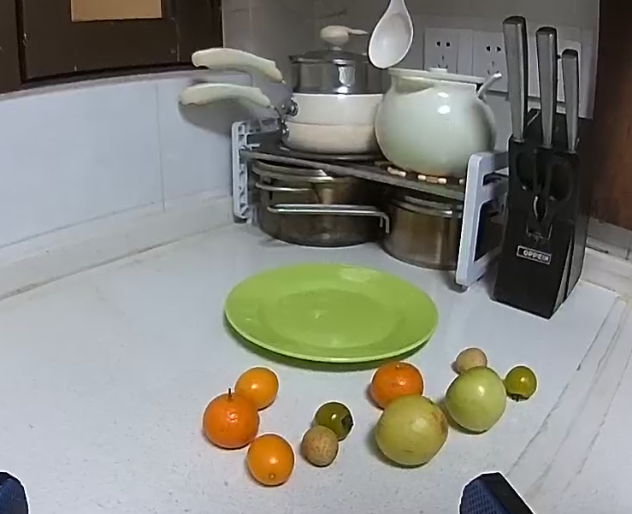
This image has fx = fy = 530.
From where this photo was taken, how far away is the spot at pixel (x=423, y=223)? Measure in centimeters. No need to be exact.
69 cm
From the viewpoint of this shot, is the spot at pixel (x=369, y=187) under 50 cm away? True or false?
false
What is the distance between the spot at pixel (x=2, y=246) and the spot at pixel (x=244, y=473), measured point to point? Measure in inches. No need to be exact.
18 in
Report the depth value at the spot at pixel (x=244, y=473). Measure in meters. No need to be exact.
0.34 m
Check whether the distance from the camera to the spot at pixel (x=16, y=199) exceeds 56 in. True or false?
false
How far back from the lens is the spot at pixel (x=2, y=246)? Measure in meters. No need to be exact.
0.58 m
